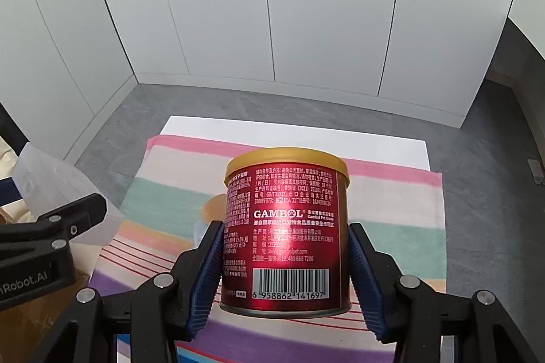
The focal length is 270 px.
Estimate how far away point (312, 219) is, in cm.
9.1
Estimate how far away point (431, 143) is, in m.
1.036
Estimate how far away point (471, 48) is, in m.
0.777
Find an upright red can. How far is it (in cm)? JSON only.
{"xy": [286, 238], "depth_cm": 8.8}
